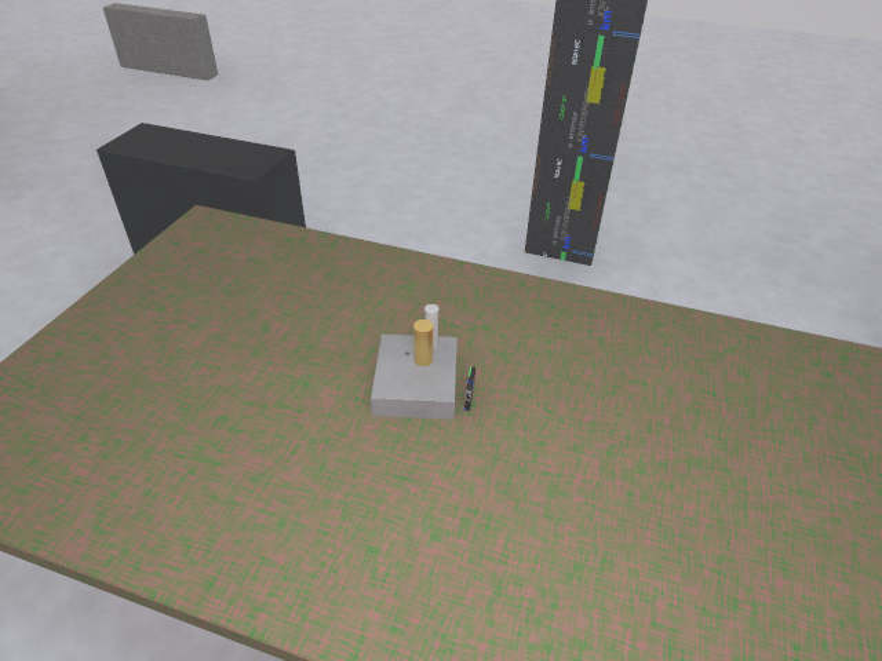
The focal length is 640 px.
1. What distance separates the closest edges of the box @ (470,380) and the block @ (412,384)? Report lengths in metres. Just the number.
0.013
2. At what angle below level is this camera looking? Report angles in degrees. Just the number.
41
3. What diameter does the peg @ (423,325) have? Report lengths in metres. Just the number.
0.026
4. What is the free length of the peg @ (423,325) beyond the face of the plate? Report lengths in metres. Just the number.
0.062
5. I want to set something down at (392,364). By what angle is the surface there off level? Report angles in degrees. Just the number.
0
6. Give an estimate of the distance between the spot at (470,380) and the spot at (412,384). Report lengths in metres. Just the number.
0.077
